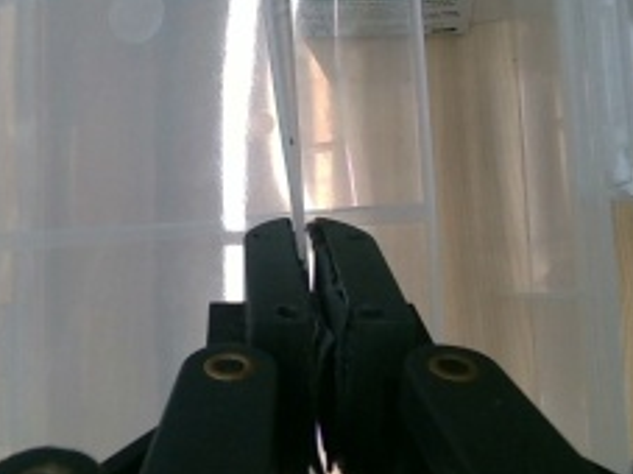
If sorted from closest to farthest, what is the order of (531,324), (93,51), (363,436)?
(363,436) < (93,51) < (531,324)

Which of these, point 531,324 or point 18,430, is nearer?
point 18,430

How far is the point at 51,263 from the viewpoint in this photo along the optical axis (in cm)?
20.0

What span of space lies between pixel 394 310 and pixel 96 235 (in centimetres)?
14.1

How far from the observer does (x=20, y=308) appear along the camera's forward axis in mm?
202

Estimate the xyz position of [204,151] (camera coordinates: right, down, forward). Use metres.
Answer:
(-0.036, -0.027, 0.191)

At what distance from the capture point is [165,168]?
0.19 metres

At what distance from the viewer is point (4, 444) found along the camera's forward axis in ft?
0.66

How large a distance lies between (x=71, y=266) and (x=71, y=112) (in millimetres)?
53

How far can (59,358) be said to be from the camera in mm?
198

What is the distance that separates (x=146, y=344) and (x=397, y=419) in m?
0.13

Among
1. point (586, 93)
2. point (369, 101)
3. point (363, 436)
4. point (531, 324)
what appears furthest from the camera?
point (369, 101)

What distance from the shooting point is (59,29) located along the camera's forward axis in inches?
8.03

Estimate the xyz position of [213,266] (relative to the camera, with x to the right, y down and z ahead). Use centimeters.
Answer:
(-3.3, 0.9, 19.0)

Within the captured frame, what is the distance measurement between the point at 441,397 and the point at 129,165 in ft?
0.50

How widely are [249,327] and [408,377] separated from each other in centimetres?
2.2

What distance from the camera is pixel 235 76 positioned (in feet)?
0.62

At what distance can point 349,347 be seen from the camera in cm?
8.1

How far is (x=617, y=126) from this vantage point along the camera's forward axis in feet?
0.58

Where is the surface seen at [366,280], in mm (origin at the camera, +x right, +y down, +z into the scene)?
(7, 6, 93)

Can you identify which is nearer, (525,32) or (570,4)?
(570,4)

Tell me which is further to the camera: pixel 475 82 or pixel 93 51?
pixel 475 82

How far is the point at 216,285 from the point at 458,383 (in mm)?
126
